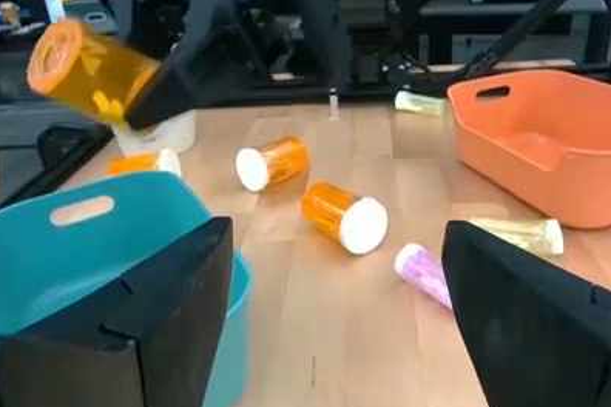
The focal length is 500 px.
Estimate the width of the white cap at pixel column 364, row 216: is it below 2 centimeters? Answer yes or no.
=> No
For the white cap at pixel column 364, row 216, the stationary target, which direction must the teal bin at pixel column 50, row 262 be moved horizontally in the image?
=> Right
